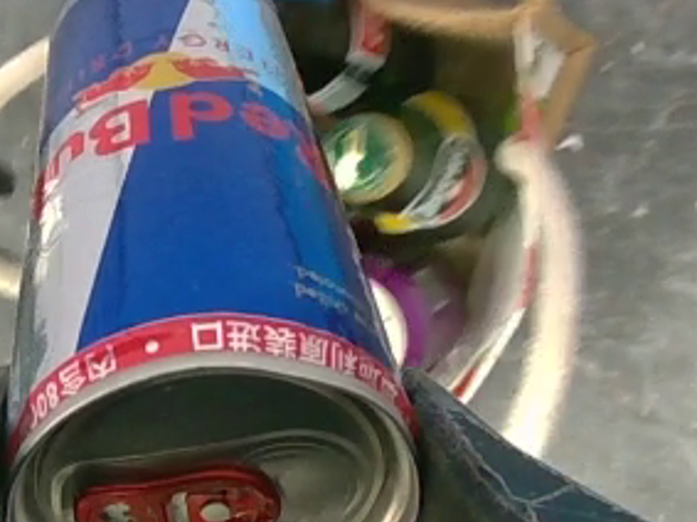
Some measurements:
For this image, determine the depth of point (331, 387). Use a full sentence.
Point (331, 387) appears at a camera distance of 10.9cm.
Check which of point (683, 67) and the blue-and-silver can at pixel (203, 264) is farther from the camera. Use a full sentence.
Comparing point (683, 67) with the blue-and-silver can at pixel (203, 264), the object at greater depth is point (683, 67).
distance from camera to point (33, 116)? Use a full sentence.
Point (33, 116) lies at roughly 56.3cm from the camera.
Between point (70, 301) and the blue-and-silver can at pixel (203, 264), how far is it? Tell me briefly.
Straight-line distance, the blue-and-silver can at pixel (203, 264) to point (70, 301): 1.8cm.
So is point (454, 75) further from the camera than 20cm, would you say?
Yes.
